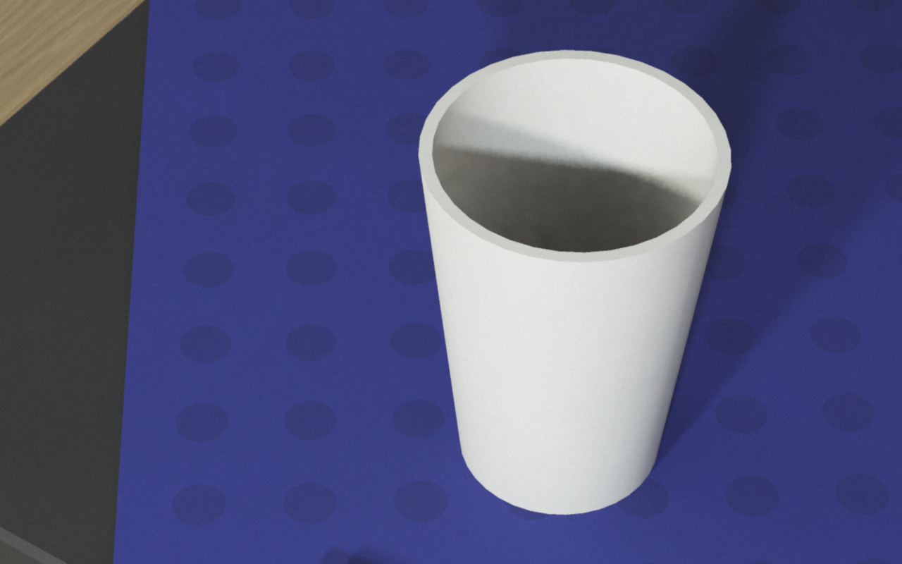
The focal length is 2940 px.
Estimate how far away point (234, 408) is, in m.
0.73
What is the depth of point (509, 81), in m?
0.68
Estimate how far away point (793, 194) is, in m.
0.79
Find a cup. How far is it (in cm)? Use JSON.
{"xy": [569, 321], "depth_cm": 64.9}
